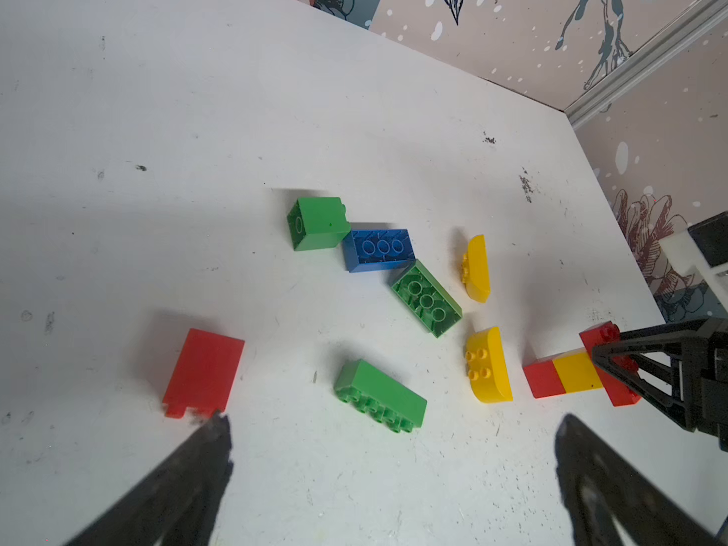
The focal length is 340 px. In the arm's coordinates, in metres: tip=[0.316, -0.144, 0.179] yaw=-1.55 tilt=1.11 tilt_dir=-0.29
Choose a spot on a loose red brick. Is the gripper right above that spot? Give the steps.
Loose red brick: pixel (202, 372)
Where the gripper would land: (255, 448)
Gap right in the picture ≈ -0.042 m
Gap up in the picture ≈ 0.033 m
Picture right, in the arm's axes = (cos(yaw), sin(yaw)) = (cos(-1.55), sin(-1.55)) = (0.021, -1.000)
Picture up, in the arm's axes = (-sin(yaw), cos(yaw)) = (1.000, 0.021)
Move = gap right × picture right + gap up × picture up = -0.042 × (0.021, -1.000) + 0.033 × (1.000, 0.021) = (0.032, 0.043) m
New position = tip + move = (0.316, -0.144) + (0.032, 0.043) = (0.348, -0.101) m
Length of the move = √(0.032² + 0.043²) = 0.054 m
Lined up (within 0.02 m)? 0.054 ≥ 0.02, so no
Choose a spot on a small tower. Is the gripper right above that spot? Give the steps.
Small tower: pixel (569, 375)
Where the gripper would land: (255, 448)
Gap right in the picture ≈ 0.280 m
Gap up in the picture ≈ 0.060 m
Picture right, in the arm's axes = (cos(yaw), sin(yaw)) = (cos(-1.55), sin(-1.55)) = (0.021, -1.000)
Picture up, in the arm's axes = (-sin(yaw), cos(yaw)) = (1.000, 0.021)
Move = gap right × picture right + gap up × picture up = 0.280 × (0.021, -1.000) + 0.060 × (1.000, 0.021) = (0.066, -0.279) m
New position = tip + move = (0.316, -0.144) + (0.066, -0.279) = (0.382, -0.423) m
Length of the move = √(0.066² + (-0.279)²) = 0.287 m
Lined up (within 0.02 m)? 0.287 ≥ 0.02, so no
